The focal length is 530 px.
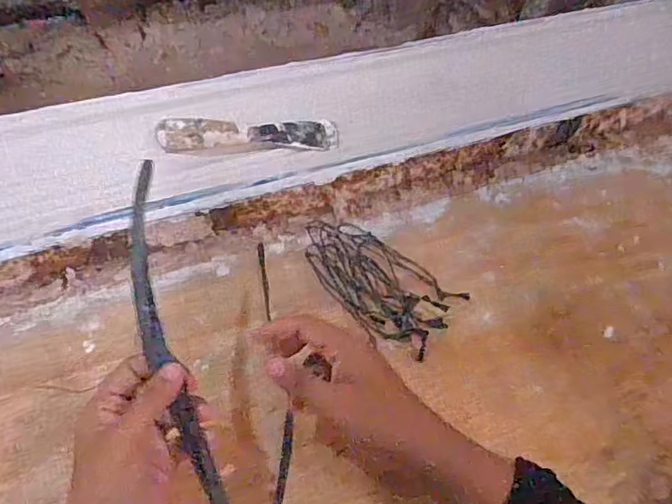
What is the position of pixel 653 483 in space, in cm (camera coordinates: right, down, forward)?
(24.2, 17.6, 40.7)

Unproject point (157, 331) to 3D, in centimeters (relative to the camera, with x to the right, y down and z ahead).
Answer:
(-11.1, 4.9, 33.3)

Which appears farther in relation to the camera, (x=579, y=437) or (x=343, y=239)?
(x=343, y=239)

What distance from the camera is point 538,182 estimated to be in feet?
2.01

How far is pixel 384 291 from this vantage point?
1.643 feet

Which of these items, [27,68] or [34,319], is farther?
[27,68]

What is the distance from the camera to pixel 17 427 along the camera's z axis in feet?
1.34

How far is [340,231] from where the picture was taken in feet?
1.77

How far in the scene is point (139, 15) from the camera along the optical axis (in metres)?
2.18

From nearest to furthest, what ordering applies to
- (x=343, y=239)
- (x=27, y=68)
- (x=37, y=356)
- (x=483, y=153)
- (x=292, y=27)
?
(x=37, y=356)
(x=343, y=239)
(x=483, y=153)
(x=27, y=68)
(x=292, y=27)

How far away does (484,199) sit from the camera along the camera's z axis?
596 mm

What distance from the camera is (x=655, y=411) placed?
1.466 feet

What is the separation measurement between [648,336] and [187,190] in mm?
446

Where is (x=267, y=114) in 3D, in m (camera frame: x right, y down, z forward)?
(-0.084, -0.168, 0.652)

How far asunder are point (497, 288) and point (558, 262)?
77 mm

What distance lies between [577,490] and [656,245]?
29.3cm

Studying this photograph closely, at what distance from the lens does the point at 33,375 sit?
0.43 m

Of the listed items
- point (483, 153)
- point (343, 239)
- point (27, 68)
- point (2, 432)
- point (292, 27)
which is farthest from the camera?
point (292, 27)

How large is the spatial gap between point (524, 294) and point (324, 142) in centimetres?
24.8

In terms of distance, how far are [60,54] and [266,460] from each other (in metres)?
2.23

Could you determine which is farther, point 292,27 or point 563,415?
point 292,27

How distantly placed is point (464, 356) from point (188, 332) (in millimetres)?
242

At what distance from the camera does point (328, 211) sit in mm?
557
